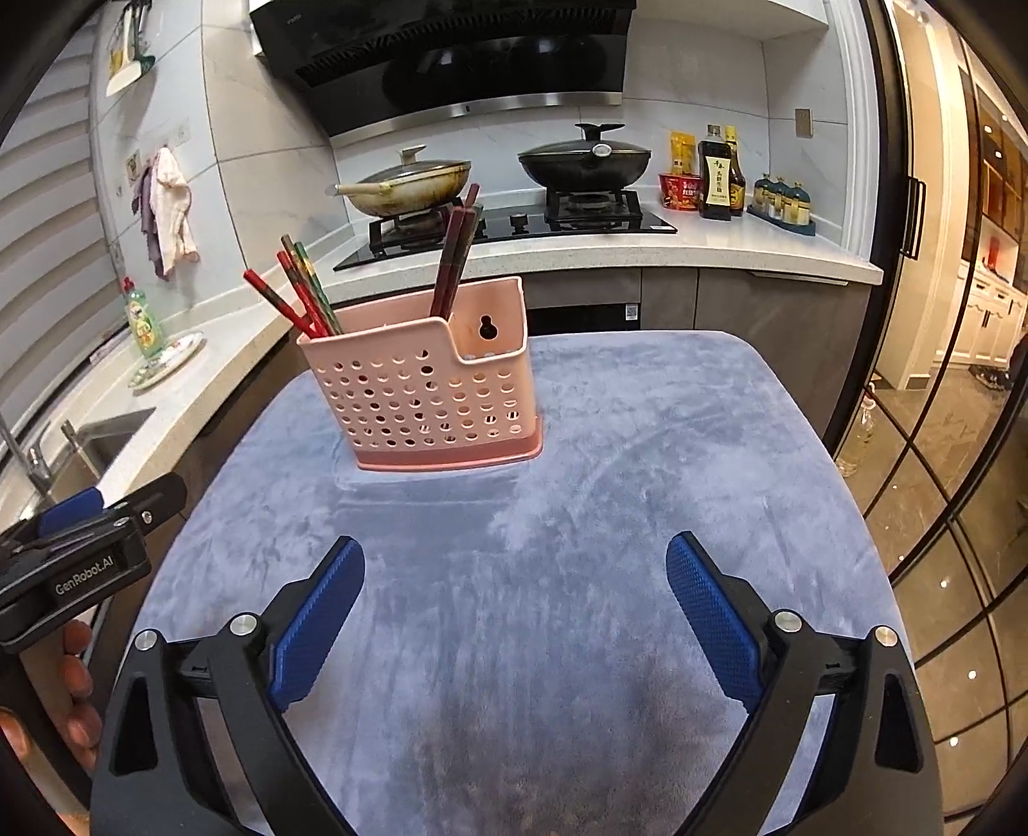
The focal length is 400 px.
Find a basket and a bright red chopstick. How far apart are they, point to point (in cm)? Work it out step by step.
Basket: pixel (419, 390), depth ≈ 30.4 cm
Bright red chopstick: pixel (251, 277), depth ≈ 22.1 cm
Offset in the image plane ≈ 13.6 cm
Depth offset = 30.4 − 22.1 = 8.3 cm
Total distance = √(offset in the image plane² + depth offset²) = √(13.6² + 8.3²) = 15.9 cm
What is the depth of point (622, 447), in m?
0.35
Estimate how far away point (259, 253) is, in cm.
70.4
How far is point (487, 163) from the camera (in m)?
1.02
